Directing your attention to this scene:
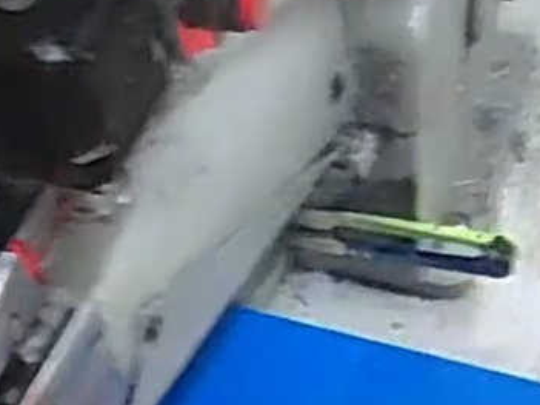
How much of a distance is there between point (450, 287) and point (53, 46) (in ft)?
1.028

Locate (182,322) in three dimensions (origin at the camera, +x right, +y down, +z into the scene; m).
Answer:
(-0.028, 0.038, 0.349)

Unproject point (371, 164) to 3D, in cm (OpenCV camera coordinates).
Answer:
(4.3, -1.6, 44.4)

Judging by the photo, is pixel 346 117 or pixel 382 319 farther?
pixel 382 319

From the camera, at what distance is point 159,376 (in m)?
0.347

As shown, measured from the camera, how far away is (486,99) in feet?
1.881

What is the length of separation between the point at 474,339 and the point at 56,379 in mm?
248

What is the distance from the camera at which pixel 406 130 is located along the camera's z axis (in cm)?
43.5

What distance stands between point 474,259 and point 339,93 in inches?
4.15

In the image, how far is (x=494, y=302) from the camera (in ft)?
1.636

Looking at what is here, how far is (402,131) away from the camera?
435mm

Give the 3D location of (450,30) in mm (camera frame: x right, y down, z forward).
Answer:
(78, -75, 456)

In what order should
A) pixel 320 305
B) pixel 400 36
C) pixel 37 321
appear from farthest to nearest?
pixel 320 305 > pixel 400 36 > pixel 37 321

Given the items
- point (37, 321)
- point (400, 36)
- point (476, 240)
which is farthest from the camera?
point (476, 240)

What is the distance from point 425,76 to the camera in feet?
1.409

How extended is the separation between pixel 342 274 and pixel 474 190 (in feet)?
0.269

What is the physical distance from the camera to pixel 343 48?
0.410m

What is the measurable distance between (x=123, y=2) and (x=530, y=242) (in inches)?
12.65

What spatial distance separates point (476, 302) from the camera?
0.501 meters

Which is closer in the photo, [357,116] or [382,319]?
[357,116]

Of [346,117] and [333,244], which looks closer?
[346,117]

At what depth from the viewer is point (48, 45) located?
9.06 inches

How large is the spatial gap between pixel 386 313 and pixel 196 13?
26.4cm
